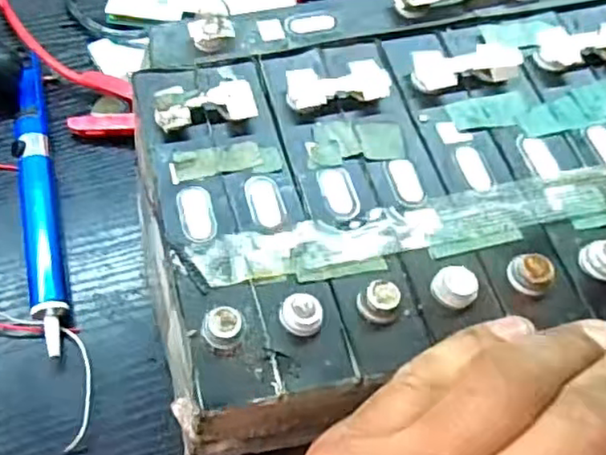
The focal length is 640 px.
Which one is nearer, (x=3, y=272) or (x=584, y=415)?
(x=584, y=415)

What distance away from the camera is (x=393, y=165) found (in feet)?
0.877

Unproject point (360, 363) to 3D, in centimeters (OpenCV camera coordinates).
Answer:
(1.8, 4.6, 22.5)

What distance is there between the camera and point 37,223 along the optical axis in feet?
1.042

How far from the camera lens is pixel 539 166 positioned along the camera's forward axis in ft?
0.909

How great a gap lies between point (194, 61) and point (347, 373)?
0.149m

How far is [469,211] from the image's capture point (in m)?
0.262

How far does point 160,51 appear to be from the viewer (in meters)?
0.278

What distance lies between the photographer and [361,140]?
0.887 feet

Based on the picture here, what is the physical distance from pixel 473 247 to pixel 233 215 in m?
0.090

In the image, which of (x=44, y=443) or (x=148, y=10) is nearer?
(x=44, y=443)

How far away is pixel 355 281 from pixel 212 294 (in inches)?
2.06

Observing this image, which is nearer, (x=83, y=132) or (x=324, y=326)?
(x=324, y=326)

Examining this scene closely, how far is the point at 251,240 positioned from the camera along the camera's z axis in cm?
23.9

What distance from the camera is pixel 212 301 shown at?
0.223m

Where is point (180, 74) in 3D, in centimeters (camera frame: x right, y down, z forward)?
(-5.4, -6.7, 27.2)

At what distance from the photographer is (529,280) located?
0.245 meters

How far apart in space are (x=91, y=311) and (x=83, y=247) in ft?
0.131

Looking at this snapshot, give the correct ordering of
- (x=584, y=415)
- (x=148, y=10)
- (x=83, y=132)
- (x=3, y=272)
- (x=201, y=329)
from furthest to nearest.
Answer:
(x=148, y=10), (x=83, y=132), (x=3, y=272), (x=201, y=329), (x=584, y=415)

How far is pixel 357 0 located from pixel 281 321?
0.168 meters

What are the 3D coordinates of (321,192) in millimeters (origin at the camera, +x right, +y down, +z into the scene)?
(5, -14, 255)

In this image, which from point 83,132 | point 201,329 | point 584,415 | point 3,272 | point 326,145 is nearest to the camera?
point 584,415

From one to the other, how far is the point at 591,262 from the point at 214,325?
0.454 feet
